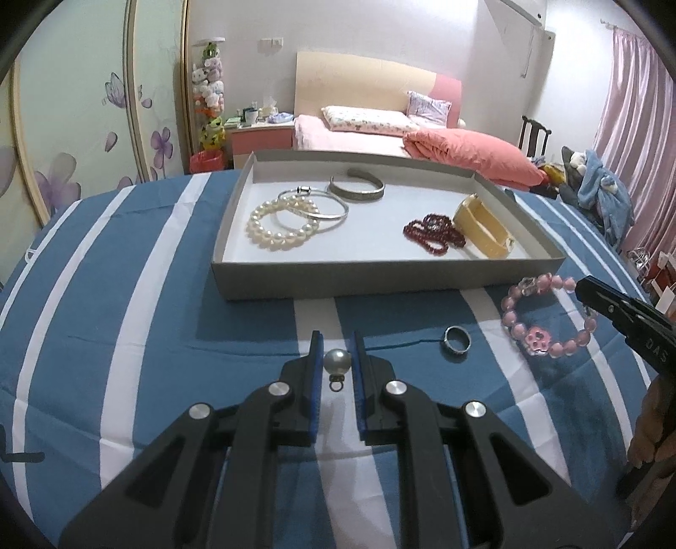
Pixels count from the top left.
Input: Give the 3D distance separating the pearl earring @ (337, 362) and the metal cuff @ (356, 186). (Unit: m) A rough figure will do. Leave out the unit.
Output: 0.24
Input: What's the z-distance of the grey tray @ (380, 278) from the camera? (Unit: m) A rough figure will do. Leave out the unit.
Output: 0.17
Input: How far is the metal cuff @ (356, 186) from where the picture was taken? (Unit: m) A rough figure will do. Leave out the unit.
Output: 0.30
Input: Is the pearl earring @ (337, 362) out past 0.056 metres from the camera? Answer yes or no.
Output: yes
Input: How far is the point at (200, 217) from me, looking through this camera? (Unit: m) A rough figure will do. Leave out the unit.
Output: 0.23
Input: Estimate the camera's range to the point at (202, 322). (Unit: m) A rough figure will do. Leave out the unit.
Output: 0.15
